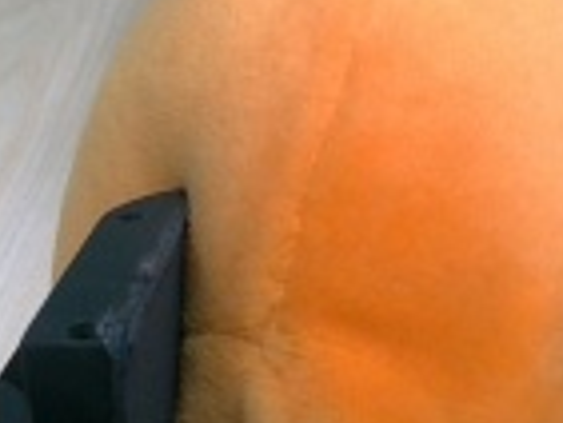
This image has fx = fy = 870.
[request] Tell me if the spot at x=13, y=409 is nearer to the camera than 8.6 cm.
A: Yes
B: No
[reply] A
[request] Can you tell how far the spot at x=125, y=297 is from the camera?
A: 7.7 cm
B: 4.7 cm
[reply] A
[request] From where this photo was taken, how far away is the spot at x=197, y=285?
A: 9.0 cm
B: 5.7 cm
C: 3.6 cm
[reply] A
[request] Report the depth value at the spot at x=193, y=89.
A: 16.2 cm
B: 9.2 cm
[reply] B
